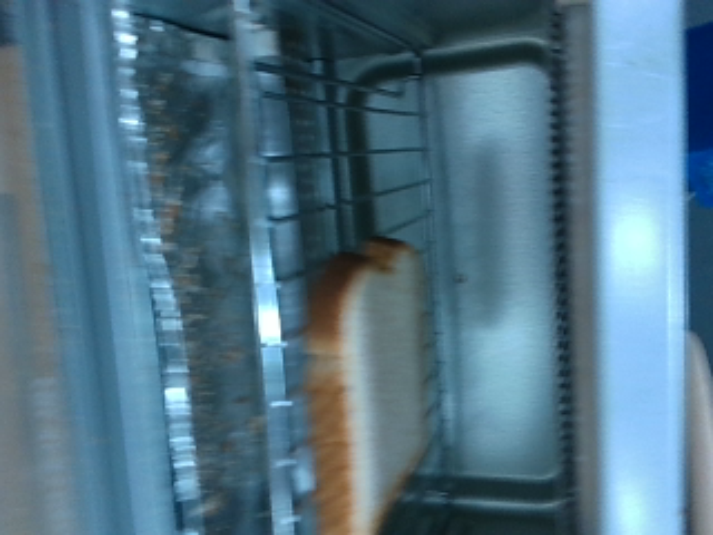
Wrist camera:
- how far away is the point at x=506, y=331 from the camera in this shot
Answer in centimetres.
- The range from the camera to the point at x=506, y=331 is 41.1cm.
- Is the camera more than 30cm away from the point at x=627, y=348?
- Nope.
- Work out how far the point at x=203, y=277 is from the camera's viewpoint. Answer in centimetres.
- The point at x=203, y=277 has a depth from the camera of 28.0cm.
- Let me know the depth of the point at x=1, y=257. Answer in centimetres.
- The camera sees the point at x=1, y=257 at a depth of 21.7cm.
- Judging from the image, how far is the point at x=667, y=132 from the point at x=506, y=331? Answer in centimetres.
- The vector from the point at x=667, y=132 to the point at x=506, y=331 has a length of 24.2cm.
